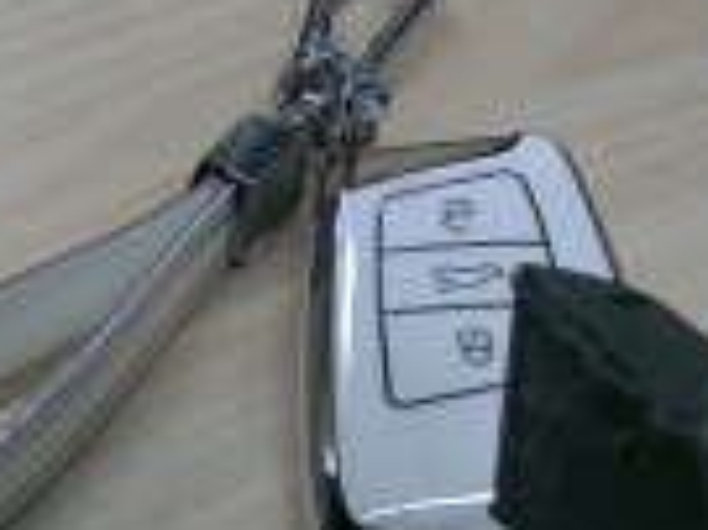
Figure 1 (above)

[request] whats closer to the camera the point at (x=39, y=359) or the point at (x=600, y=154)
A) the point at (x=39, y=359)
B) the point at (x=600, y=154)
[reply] A) the point at (x=39, y=359)
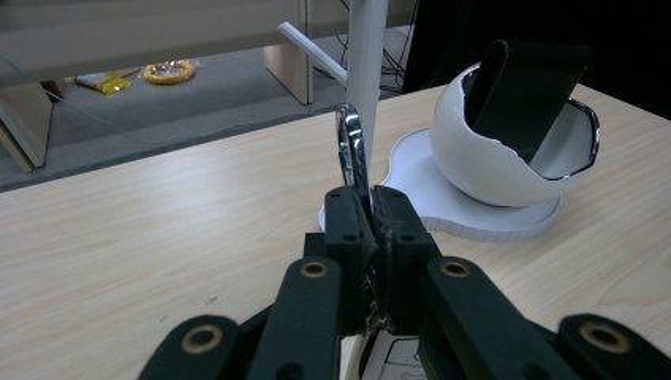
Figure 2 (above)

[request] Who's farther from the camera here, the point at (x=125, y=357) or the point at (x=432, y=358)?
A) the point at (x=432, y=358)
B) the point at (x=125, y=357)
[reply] B) the point at (x=125, y=357)
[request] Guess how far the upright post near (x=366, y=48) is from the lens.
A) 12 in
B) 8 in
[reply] B) 8 in
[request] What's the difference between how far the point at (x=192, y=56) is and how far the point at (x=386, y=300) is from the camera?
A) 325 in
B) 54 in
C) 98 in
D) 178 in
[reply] B) 54 in
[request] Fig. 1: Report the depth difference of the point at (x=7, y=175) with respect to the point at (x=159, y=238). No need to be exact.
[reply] 1 in
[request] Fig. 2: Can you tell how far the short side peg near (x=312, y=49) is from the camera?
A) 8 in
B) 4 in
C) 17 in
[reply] A) 8 in
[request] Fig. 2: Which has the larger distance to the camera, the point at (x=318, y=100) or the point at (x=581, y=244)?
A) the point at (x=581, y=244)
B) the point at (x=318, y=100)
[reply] B) the point at (x=318, y=100)
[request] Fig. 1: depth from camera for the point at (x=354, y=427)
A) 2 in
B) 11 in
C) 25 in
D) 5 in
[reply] D) 5 in
